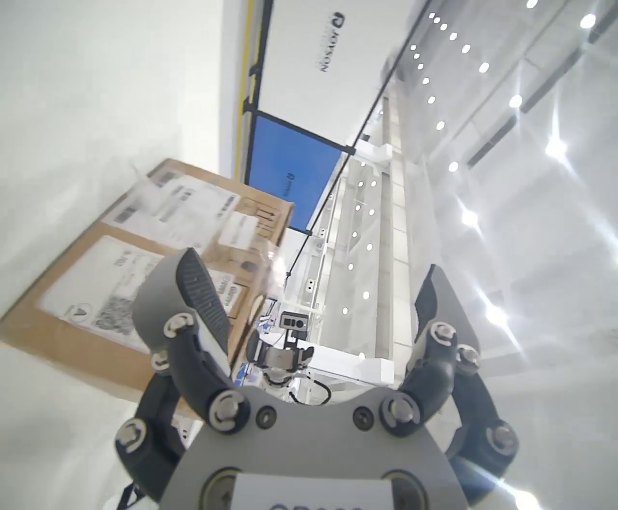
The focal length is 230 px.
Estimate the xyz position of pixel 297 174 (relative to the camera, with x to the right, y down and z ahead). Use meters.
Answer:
(-0.208, -1.013, 2.868)

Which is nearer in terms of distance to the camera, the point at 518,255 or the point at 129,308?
the point at 129,308

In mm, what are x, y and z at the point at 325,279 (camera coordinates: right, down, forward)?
(328, 692, 6674)

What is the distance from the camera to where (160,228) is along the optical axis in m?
0.225

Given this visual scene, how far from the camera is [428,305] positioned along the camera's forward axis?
0.107 m

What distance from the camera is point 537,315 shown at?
10.018ft

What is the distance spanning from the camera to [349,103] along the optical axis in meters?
2.166

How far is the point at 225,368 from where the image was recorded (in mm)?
83

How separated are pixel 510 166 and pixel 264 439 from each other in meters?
5.109

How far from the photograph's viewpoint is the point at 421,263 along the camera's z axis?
200.58 inches

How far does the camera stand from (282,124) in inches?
95.33

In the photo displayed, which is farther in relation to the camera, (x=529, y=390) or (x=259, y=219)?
(x=529, y=390)

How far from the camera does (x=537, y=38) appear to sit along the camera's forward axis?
3.176 meters

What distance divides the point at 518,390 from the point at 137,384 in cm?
456.7

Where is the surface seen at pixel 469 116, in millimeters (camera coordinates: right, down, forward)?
(3122, -2825, 4467)

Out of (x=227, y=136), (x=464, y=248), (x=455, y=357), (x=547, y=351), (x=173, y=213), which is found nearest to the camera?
(x=455, y=357)

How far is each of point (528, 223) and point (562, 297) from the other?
117.7 centimetres

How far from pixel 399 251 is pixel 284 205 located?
5.522 meters

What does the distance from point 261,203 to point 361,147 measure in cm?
644.6

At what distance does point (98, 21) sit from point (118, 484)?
31.41 inches

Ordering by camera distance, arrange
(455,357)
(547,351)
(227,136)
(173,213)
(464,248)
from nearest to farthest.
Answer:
(455,357) < (173,213) < (227,136) < (547,351) < (464,248)

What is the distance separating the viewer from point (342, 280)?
6637 mm

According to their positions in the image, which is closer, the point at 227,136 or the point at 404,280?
the point at 227,136
